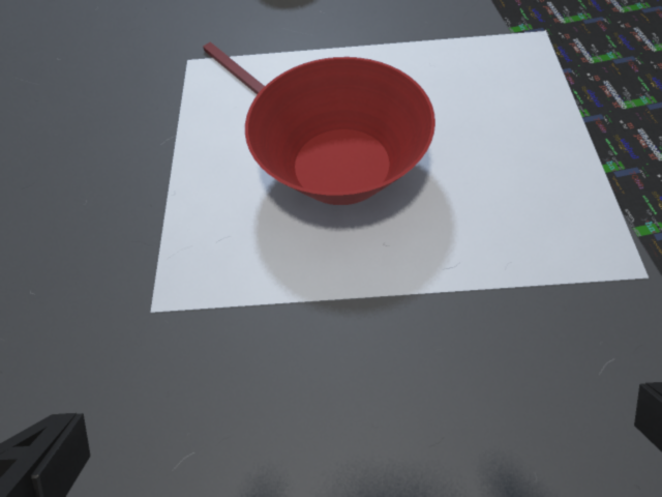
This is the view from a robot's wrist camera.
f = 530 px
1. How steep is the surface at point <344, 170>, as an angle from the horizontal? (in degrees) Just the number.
0
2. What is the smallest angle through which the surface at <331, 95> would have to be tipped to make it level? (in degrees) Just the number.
59
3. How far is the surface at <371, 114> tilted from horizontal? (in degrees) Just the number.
59
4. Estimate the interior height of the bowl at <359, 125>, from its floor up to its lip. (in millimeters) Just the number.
46
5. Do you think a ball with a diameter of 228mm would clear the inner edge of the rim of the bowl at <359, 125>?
no
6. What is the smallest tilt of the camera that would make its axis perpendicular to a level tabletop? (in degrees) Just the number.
32
